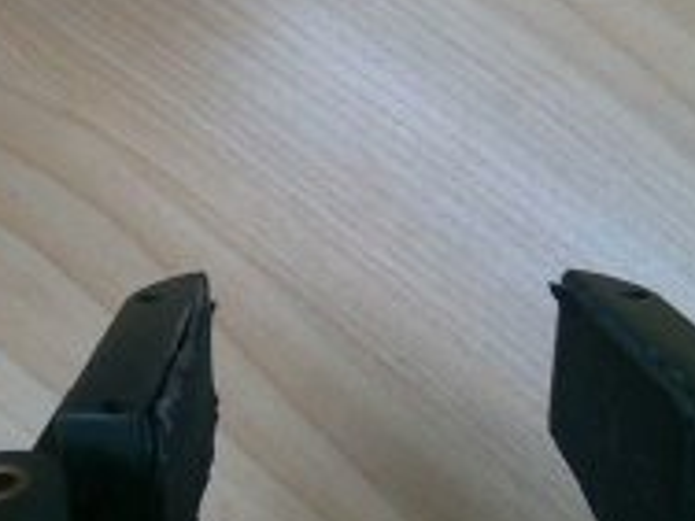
What is the distance between the camera and point <412, 393>? A rough figure will do. Answer: Estimated at 150 millimetres.
In this photo, does point <552, 238> lie less than 100 millimetres from the point the shot was taken from? Answer: Nope
Is point <659, 94> nearer than 200 millimetres to the camera or not? Answer: Yep
please estimate depth for point <523, 278>
A rough figure will do. Answer: Somewhere near 156 millimetres.
Estimate depth: point <637, 242>. A rough figure will do. Answer: About 158 millimetres.
So how far away from us is point <171, 397> in this picture? A rough figure will do. Answer: It's about 75 millimetres away.
how far away is point <438, 164> from the camera in this shot
A rough figure will do. Answer: About 162 millimetres from the camera.
